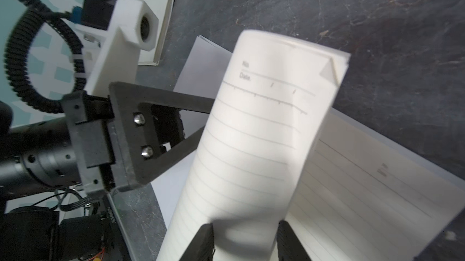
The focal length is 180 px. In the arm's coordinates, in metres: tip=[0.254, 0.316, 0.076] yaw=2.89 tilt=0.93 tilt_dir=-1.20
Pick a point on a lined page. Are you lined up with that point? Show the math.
Lined page: pixel (284, 74)
Going straight down, the gripper lands at: (246, 239)
Error right in the image: about 0.031 m
Error up in the image: about 0.071 m
Image right, in the arm's axes = (cos(yaw), sin(yaw)) = (cos(2.89), sin(2.89)) = (-0.969, 0.249)
Image up, in the arm's axes = (-sin(yaw), cos(yaw)) = (-0.249, -0.969)
Move = error right * image right + error up * image up = 0.031 * (-0.969, 0.249) + 0.071 * (-0.249, -0.969) = (-0.048, -0.061) m
New position = tip + move = (0.254, 0.316) + (-0.048, -0.061) = (0.206, 0.255) m
Length of the move = sqrt((-0.048)^2 + (-0.061)^2) = 0.078 m
Lined up (within 0.02 m)? 0.078 >= 0.02, so no
